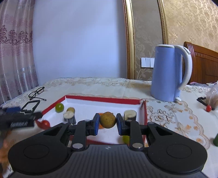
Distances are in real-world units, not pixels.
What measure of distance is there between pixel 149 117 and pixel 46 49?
1.314m

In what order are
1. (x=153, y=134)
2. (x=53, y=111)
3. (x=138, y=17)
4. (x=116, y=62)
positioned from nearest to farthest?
(x=153, y=134) → (x=53, y=111) → (x=138, y=17) → (x=116, y=62)

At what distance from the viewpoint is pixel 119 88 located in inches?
21.63

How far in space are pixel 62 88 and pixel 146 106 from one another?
1.676 feet

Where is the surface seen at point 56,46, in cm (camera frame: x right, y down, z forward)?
(-60.2, -52.5, 101.2)

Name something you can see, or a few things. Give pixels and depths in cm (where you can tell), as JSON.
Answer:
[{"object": "small red tomato", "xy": [209, 108]}, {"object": "embroidered cream tablecloth", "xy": [170, 116], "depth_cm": 27.9}, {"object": "blue plastic kettle", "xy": [165, 74], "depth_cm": 35.2}]

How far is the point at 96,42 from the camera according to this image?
3.134ft

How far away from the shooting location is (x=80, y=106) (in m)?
0.381

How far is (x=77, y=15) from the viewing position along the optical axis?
86.1 centimetres

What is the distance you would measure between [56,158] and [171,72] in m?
0.420

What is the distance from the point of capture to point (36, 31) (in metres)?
0.952

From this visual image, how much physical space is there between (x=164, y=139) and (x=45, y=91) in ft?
2.260

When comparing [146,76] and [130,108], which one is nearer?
[130,108]

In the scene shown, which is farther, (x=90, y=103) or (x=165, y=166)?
(x=90, y=103)

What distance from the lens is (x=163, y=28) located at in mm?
718

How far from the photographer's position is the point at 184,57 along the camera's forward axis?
0.893ft

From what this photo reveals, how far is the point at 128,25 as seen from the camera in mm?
762

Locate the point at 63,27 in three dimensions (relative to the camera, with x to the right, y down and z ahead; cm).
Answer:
(-51.5, -73.0, 92.4)
